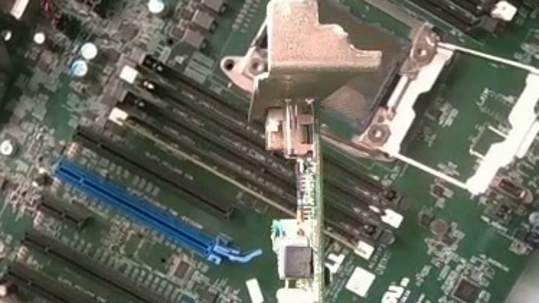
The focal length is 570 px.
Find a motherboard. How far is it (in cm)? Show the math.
Pixel: (110, 257)
Edge pixels: (33, 36), (507, 293)
Size in the image = √((507 − 33)² + (293 − 36)²) = 539 px
Physical size ≈ 28.1 cm
Depth = focal length × physical size / size in the image = 570 × 28.1 / 539 = 29.7 cm
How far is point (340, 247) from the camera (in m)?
0.304
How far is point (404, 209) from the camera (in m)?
0.294
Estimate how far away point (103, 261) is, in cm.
30.3
